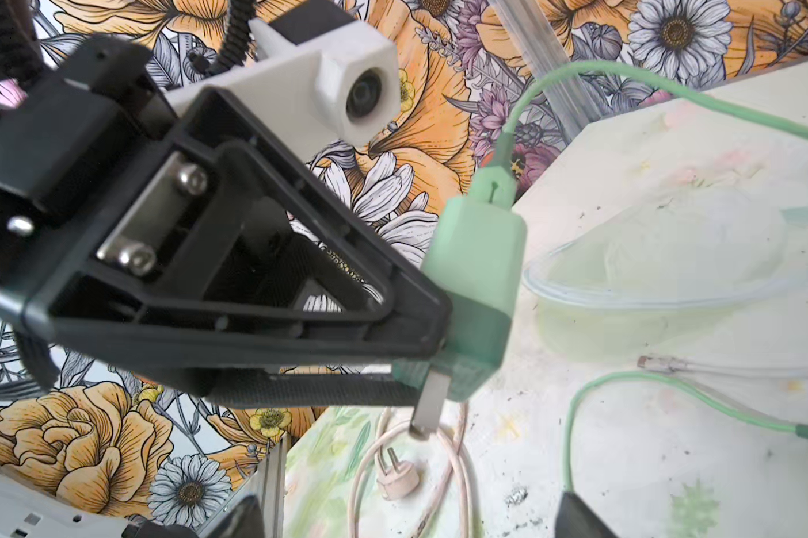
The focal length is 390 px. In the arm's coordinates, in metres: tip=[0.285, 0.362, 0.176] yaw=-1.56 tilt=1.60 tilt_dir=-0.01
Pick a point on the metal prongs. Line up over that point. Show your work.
Metal prongs: pixel (429, 404)
Where the gripper would land: (404, 516)
Error right in the image ≈ 0.015 m
Error up in the image ≈ 0.019 m
Image right, in the arm's axes = (cos(yaw), sin(yaw)) = (cos(-1.56), sin(-1.56)) = (0.011, -1.000)
Image up, in the arm's axes = (-sin(yaw), cos(yaw)) = (1.000, 0.011)
Move = error right * image right + error up * image up = 0.015 * (0.011, -1.000) + 0.019 * (1.000, 0.011) = (0.019, -0.015) m
New position = tip + move = (0.285, 0.362) + (0.019, -0.015) = (0.304, 0.347) m
Distance to move = sqrt(0.019^2 + (-0.015)^2) = 0.024 m
Lined up already (within 0.02 m)? 0.024 >= 0.02, so no
